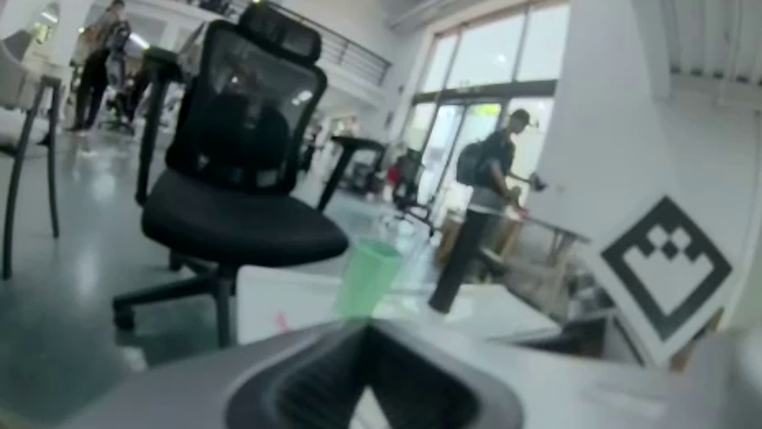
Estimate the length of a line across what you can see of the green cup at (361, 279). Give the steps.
Physical size ≈ 5.4 cm
Endpoints: (343, 274), (389, 287)
Size in the image = √((389 − 343)² + (287 − 274)²) = 48 px
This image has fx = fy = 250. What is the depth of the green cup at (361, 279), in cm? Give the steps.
Depth = focal length × physical size / size in the image = 250 × 5.4 / 48 = 28.1 cm
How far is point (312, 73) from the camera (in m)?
0.957
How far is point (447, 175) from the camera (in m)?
4.103
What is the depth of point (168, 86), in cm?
43.9
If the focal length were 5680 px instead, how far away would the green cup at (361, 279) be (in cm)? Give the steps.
Depth = focal length × physical size / size in the image = 5680 × 5.4 / 48 = 639.0 cm
